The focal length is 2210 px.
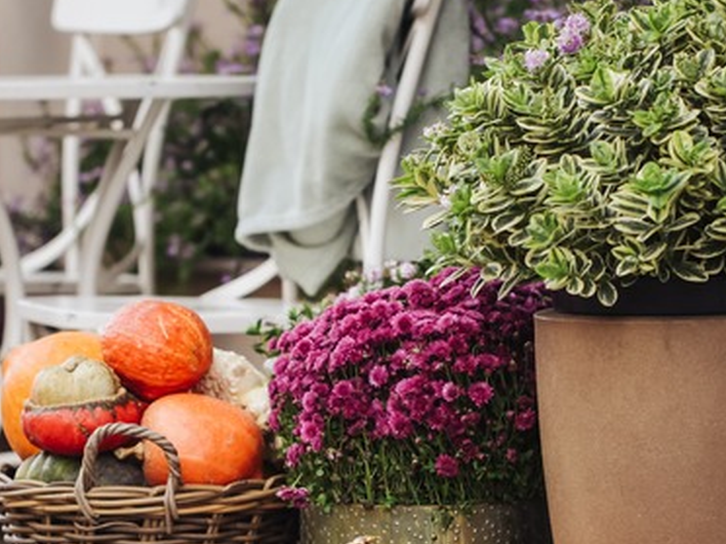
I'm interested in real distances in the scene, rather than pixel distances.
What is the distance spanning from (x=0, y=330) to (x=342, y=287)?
4.34 feet

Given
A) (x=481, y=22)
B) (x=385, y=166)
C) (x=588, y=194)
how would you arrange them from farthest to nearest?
1. (x=481, y=22)
2. (x=385, y=166)
3. (x=588, y=194)

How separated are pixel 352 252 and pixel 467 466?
1.03m

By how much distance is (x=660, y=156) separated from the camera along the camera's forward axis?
3.13 metres

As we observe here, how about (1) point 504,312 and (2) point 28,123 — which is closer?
(1) point 504,312

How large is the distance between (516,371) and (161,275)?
2333mm

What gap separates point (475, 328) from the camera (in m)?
3.50

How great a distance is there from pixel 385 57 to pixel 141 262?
117cm

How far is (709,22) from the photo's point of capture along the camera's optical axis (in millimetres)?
3279

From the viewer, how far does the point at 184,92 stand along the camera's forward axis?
4.42 m

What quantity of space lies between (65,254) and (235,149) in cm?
53

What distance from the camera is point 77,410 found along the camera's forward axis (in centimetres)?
363

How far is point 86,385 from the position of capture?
3.67 meters

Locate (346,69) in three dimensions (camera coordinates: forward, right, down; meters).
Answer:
(4.26, -0.03, -0.39)

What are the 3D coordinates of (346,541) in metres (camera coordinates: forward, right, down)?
(3.57, -0.03, 0.44)

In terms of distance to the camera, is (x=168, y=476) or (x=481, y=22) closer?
(x=168, y=476)

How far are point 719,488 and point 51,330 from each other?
205 centimetres

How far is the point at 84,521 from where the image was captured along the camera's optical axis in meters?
3.55

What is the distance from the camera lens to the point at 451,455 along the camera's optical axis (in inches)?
138

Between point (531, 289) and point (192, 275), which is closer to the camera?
point (531, 289)

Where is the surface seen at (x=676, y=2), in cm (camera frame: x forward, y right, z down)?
(331, 47, -40)

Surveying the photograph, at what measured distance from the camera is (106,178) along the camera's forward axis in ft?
15.1

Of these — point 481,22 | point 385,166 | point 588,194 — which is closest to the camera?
point 588,194
